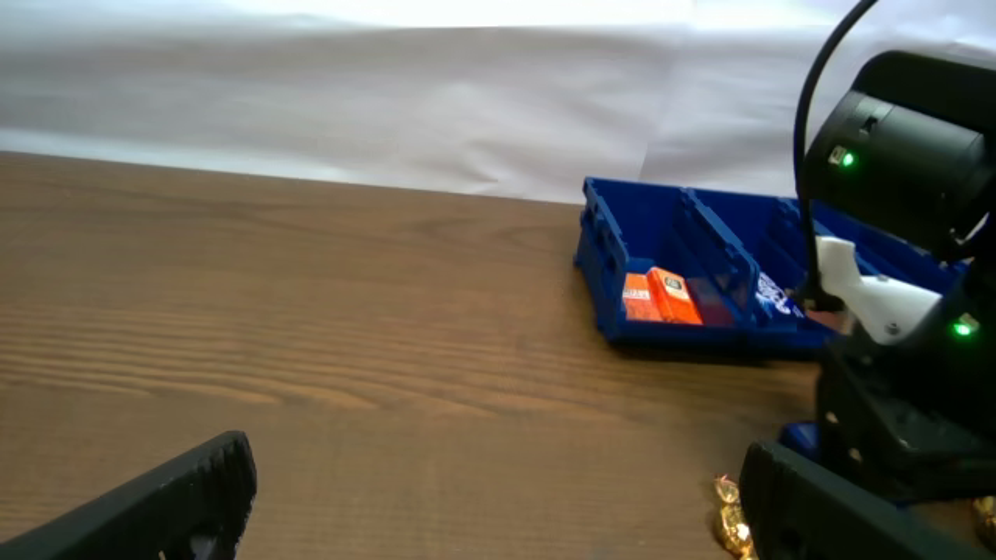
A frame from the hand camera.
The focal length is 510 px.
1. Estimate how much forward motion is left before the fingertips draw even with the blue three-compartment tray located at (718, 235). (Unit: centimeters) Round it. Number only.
31
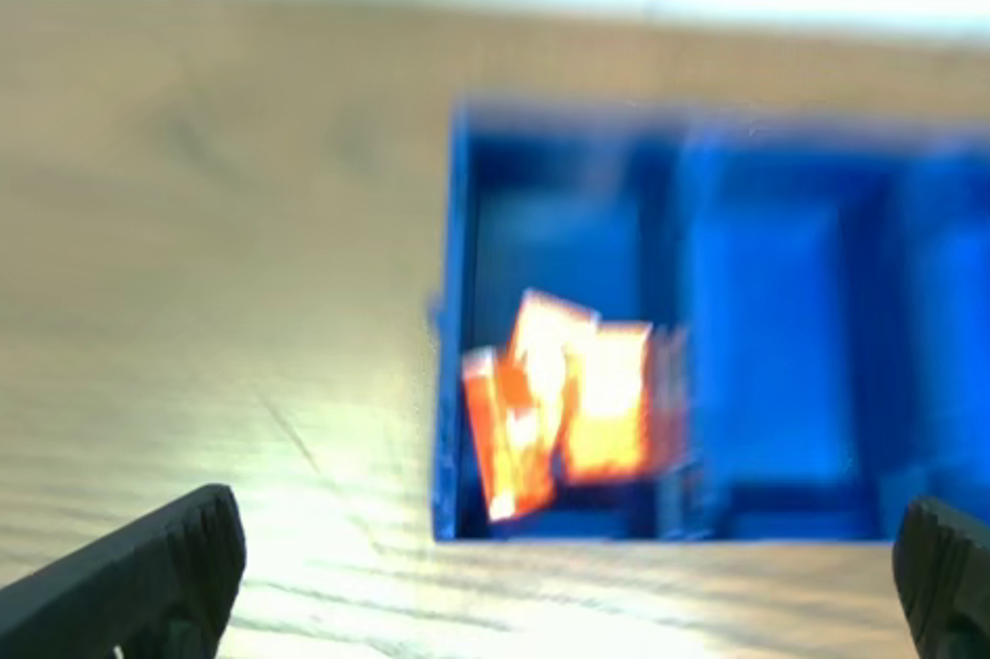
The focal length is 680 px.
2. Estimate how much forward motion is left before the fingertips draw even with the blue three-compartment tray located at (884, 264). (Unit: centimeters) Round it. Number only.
22
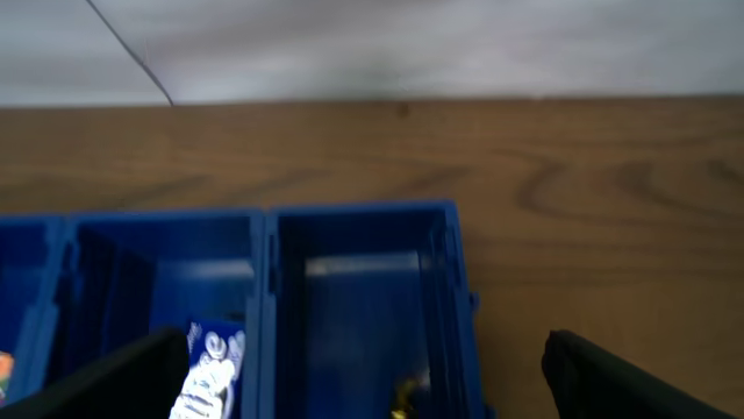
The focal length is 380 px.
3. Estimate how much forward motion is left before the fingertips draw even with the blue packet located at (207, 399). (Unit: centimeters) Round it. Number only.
5
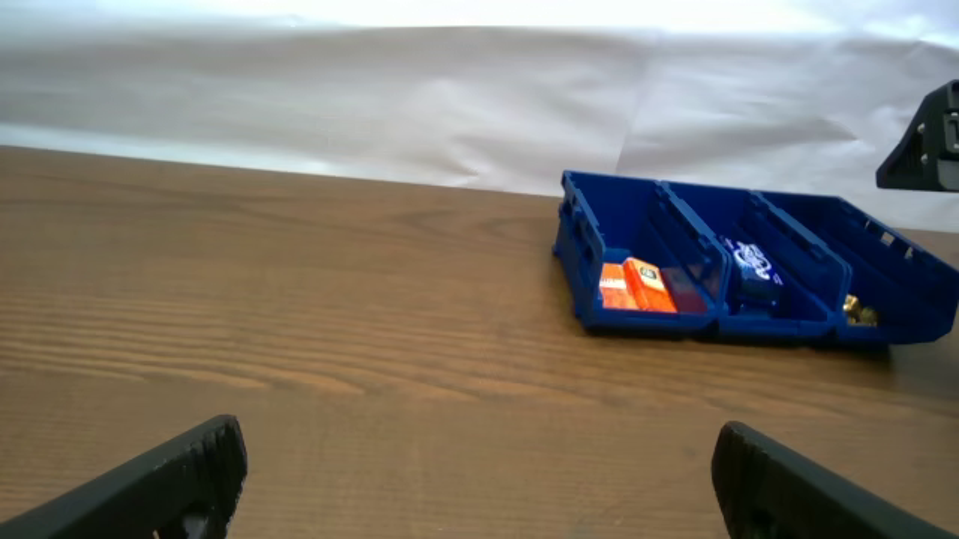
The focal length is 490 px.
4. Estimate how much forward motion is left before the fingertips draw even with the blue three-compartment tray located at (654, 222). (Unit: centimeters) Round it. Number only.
37
